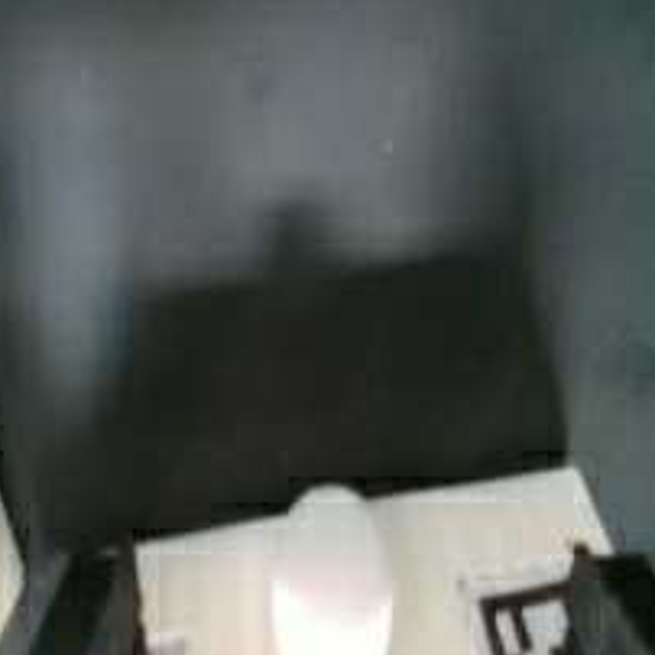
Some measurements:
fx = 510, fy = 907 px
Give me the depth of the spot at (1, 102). Depth: 7.3 cm.
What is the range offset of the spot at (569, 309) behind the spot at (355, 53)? It's 2.2 cm deeper.
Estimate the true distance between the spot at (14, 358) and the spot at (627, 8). It comes to 10.5 cm.
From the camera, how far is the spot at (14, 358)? Roughly 8.7 cm from the viewpoint.
